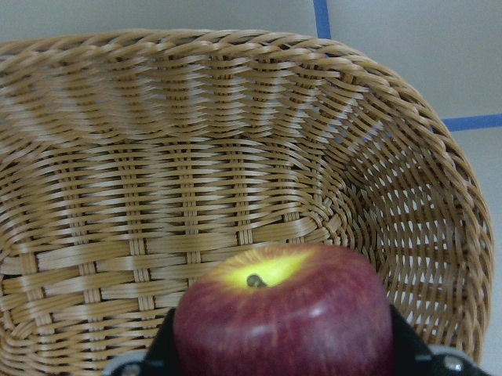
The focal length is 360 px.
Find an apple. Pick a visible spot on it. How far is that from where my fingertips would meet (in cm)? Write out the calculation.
Where the fingertips would meet: pixel (279, 319), depth ≈ 16.0 cm
Apple: pixel (288, 309), depth ≈ 11.7 cm
Forward = object depth − fingertip depth = 11.7 − 16.0 = -4.3 cm
Right of the fingertips ≈ 0.0 cm
Down from the fingertips ≈ -1.8 cm
Total distance = √(forward² + right² + down²) = √((-4.3)² + 0.0² + (-1.8)²) = 4.7 cm
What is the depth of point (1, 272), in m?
0.215
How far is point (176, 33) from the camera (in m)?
0.182
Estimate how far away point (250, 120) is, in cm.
23.1
